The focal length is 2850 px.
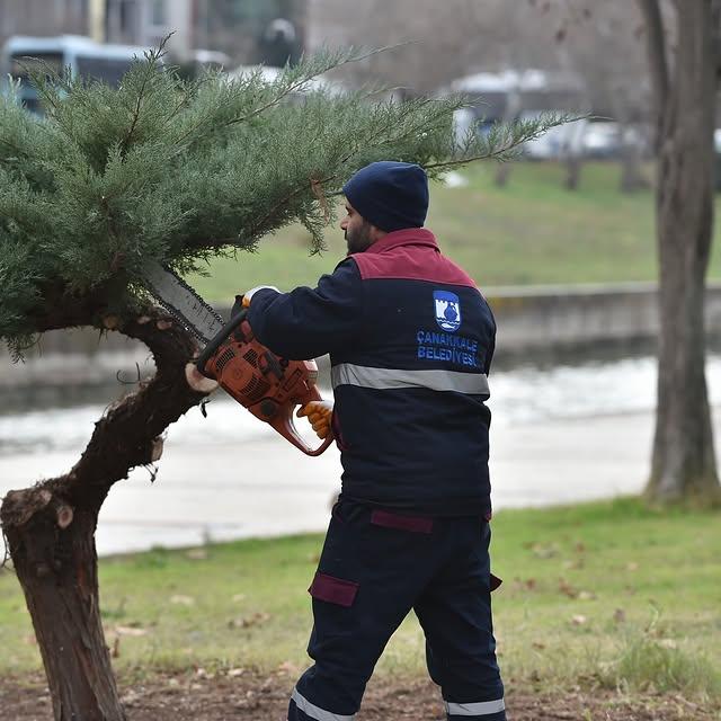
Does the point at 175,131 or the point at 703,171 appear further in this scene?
the point at 703,171

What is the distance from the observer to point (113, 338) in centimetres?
3656

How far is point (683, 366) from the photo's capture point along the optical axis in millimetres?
17906

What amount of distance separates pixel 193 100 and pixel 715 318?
137 feet

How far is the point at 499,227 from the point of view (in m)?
65.9

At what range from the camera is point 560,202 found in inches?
2945

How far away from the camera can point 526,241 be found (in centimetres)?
6359

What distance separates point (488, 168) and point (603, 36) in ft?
26.3

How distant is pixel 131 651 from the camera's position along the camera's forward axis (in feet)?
38.9

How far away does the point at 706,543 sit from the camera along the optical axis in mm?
15828

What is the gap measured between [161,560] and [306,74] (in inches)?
326

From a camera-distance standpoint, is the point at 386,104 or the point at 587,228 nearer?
the point at 386,104

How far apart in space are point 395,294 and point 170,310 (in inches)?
41.5

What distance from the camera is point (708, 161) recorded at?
57.9ft

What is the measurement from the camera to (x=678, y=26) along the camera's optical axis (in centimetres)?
1769

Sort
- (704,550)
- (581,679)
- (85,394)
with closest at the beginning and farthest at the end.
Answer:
(581,679)
(704,550)
(85,394)

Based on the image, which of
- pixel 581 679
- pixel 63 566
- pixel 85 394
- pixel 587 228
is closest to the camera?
pixel 63 566

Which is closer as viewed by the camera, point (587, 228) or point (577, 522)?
point (577, 522)

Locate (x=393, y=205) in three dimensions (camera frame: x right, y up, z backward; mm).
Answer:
(84, 393, -7230)

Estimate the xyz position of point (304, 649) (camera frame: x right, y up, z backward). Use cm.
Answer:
(-23, -120, -1184)

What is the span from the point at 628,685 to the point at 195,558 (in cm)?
697

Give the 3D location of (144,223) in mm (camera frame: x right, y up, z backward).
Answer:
(-536, 340, -7074)

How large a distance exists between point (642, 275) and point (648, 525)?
1575 inches
